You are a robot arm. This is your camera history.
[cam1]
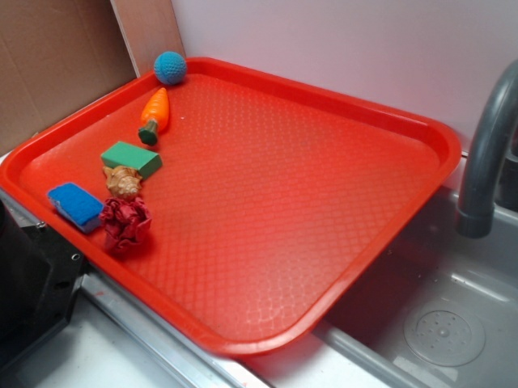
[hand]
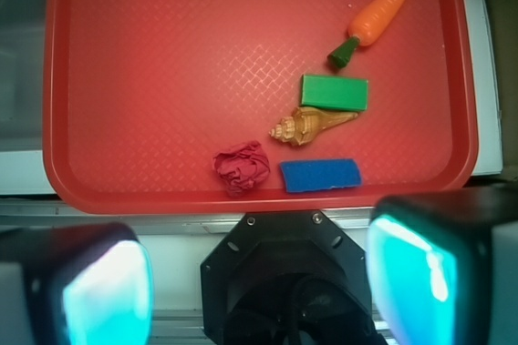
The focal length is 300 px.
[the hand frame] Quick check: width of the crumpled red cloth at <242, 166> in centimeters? 4.6
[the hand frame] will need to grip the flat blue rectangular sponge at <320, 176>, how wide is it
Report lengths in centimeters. 2.9
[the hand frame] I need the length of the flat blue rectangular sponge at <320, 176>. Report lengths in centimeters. 7.3
